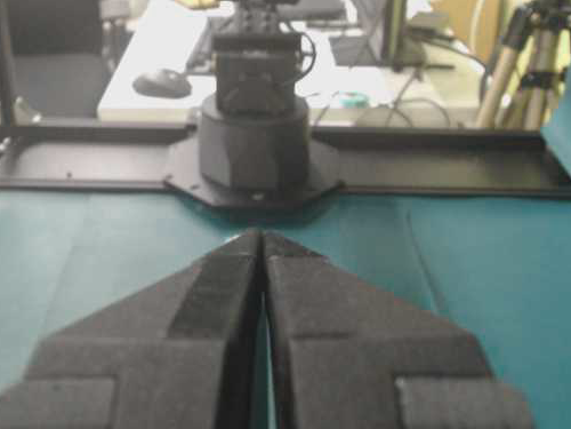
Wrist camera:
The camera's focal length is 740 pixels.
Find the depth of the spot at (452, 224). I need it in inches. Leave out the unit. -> 30.0
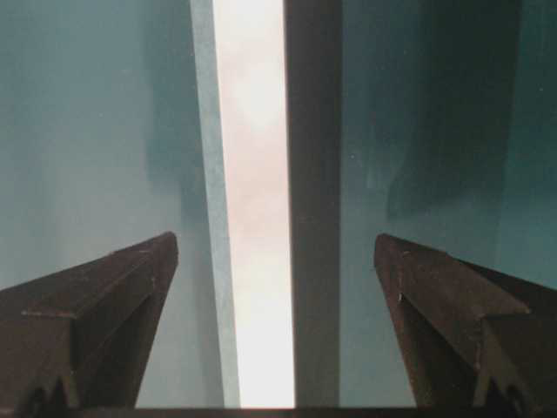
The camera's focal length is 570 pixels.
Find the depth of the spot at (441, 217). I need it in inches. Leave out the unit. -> 7.0
